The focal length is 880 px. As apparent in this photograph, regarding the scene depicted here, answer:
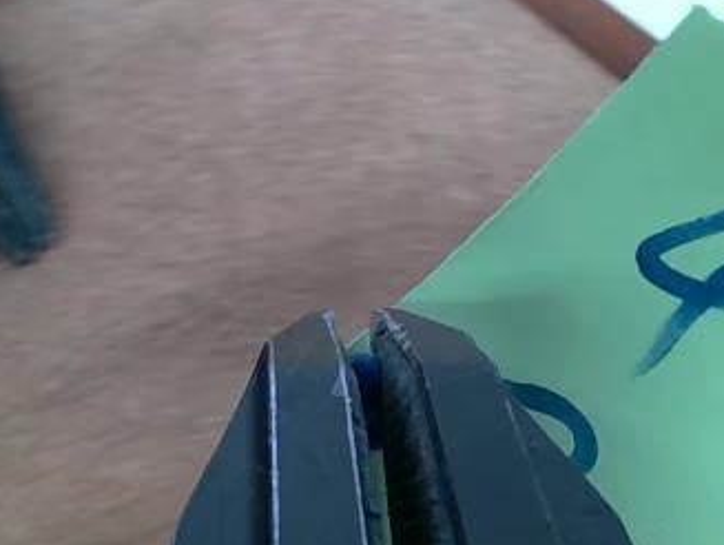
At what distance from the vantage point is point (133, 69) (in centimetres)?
23.6

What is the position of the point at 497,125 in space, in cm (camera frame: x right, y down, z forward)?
(3.4, -3.8, 23.4)

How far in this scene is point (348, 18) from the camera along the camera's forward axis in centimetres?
25.3

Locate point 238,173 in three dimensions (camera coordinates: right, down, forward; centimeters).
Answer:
(-3.1, -2.5, 21.8)

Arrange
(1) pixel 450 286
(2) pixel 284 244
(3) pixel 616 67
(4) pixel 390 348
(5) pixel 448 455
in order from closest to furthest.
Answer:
1. (5) pixel 448 455
2. (4) pixel 390 348
3. (1) pixel 450 286
4. (2) pixel 284 244
5. (3) pixel 616 67

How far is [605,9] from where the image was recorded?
0.254 m

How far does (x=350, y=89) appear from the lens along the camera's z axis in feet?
0.779

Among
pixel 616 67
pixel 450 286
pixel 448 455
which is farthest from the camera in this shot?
pixel 616 67

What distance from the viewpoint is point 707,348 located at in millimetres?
105

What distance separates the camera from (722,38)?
0.110 m

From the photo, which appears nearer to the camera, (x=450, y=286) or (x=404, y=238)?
(x=450, y=286)

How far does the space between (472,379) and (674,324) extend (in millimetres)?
35

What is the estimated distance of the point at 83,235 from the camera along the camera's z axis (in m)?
0.203

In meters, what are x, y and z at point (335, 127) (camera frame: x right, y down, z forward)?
(-0.007, -0.038, 0.229)

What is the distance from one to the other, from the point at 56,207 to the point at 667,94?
0.485ft

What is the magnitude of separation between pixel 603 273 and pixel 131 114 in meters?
0.153

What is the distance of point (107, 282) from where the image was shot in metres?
0.197

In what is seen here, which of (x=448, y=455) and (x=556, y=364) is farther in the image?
(x=556, y=364)

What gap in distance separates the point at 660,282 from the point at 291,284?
0.354ft

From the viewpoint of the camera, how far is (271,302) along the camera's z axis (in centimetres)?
19.8

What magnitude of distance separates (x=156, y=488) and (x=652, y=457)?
0.103 meters

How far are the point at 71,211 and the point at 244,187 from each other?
4.3 centimetres

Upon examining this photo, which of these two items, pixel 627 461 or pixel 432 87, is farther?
pixel 432 87
